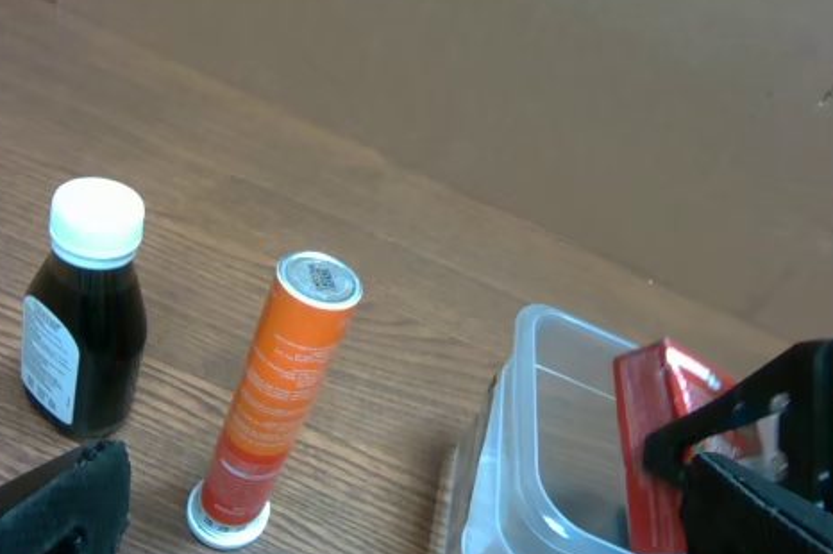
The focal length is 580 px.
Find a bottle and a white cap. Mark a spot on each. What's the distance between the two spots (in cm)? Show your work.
Bottle: pixel (86, 322), depth ≈ 21.5 cm
White cap: pixel (99, 206), depth ≈ 20.5 cm
Offset across the image ≈ 4.3 cm
Depth offset = 21.5 - 20.5 = 1.0 cm
Straight-line distance = √(offset across the image² + depth offset²) = √(4.3² + 1.0²) = 4.4 cm
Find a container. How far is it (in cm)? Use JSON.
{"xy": [538, 520], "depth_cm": 19.9}
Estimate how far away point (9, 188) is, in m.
0.358
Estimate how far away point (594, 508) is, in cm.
32.9
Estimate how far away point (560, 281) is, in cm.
54.7
